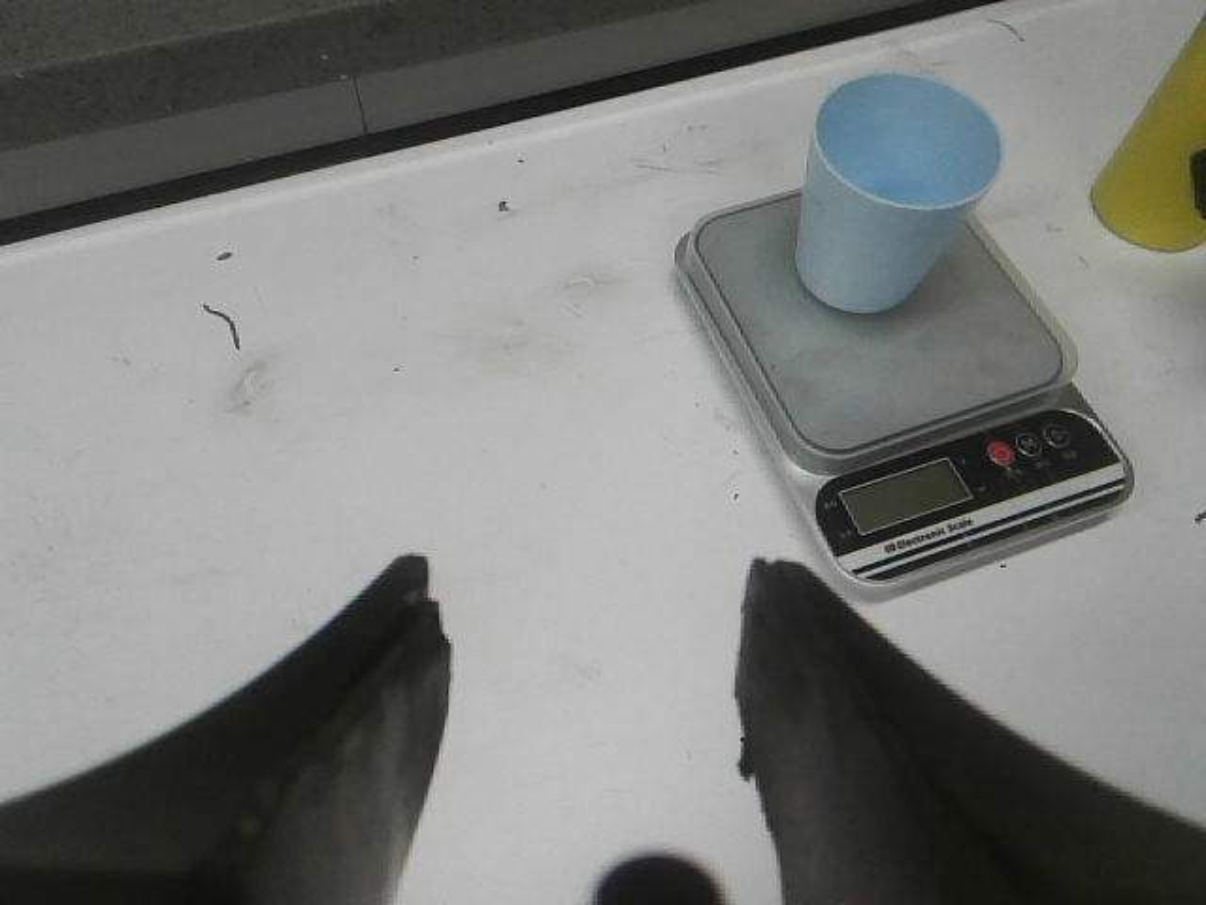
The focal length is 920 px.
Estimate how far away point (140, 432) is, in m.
0.426
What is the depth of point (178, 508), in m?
0.407
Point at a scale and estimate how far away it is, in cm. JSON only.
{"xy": [931, 434], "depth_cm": 40.4}
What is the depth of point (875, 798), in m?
0.082
